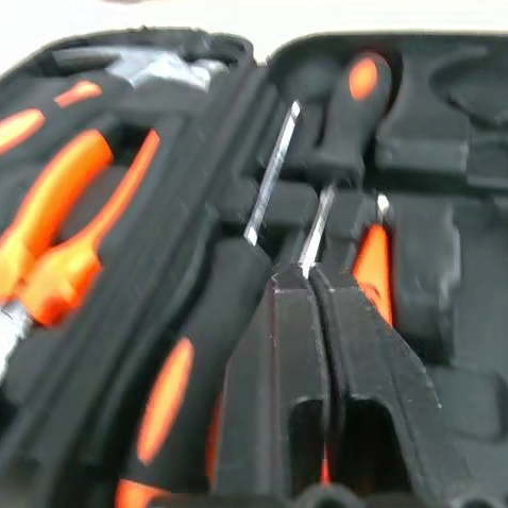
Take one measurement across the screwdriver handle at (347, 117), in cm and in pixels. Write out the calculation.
Real span ~ 2.1 cm
Edge pixels: (327, 111), (375, 127)
Apparent span = sqrt((375 - 327)**2 + (127 - 111)**2) = 51 px
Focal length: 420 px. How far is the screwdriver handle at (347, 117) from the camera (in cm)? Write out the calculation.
Distance from the camera = focal length * real span / apparent span = 420 * 2.1 / 51 = 17.3 cm
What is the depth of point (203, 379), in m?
0.10
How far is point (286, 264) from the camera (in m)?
0.13
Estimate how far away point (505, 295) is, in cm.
12.5
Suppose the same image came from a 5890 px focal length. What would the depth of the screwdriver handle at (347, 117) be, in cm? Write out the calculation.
Distance from the camera = focal length * real span / apparent span = 5890 * 2.1 / 51 = 242.5 cm
